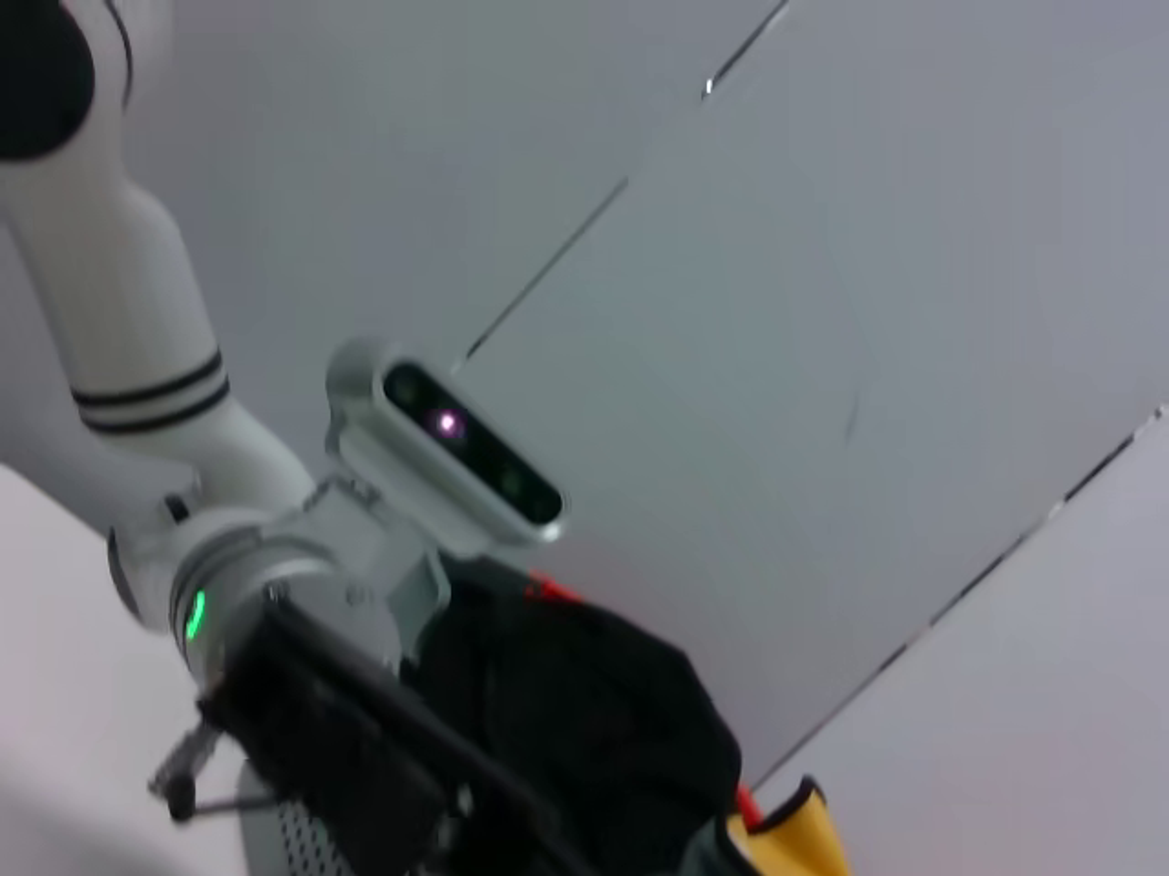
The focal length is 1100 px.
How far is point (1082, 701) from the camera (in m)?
0.741
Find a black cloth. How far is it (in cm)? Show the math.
Pixel: (598, 712)
Edge pixels: (455, 581), (702, 824)
Span in the image = sqrt((702 - 455)**2 + (824 - 581)**2) = 346 px
True span ~ 20.6 cm
Depth = focal length * true span / span in the image = 1100 * 20.6 / 346 = 65.5 cm
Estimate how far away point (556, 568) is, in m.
0.872
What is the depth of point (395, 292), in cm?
79.8
